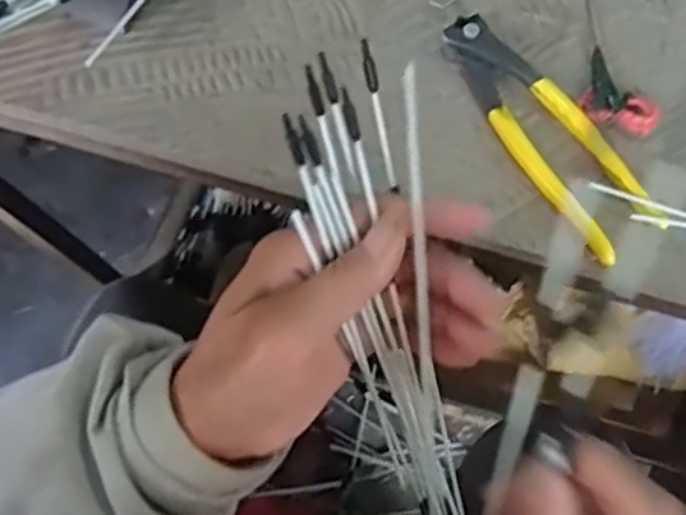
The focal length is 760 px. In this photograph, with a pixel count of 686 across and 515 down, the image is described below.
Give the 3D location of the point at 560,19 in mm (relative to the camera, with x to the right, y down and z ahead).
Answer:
(130, -143, 439)

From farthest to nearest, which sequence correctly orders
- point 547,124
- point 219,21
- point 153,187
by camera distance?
1. point 153,187
2. point 219,21
3. point 547,124

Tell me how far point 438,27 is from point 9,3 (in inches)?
8.71

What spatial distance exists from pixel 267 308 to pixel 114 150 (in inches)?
9.02

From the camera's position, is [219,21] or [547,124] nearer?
[547,124]

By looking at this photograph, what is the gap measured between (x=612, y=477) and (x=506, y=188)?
0.690 ft

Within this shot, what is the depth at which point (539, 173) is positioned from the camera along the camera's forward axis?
39.9cm

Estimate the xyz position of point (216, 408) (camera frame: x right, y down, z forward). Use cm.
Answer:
(-4.3, 5.3, 28.4)

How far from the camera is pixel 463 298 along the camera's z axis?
0.297 m

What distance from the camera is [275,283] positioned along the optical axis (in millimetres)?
283

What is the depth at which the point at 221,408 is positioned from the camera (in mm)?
284

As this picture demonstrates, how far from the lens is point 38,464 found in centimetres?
30.1

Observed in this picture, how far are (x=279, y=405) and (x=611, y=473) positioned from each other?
0.124m

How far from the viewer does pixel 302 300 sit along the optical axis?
277 mm

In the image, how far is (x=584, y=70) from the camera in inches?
16.77

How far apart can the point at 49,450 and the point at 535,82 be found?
0.954 feet

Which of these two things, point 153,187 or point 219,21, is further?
point 153,187

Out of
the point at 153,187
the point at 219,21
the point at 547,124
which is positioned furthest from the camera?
the point at 153,187

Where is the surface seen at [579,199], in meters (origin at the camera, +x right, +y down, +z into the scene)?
(0.126, -0.031, 0.390)

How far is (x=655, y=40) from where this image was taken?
43.1cm

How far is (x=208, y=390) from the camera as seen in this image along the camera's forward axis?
0.284 m

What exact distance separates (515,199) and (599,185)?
45mm
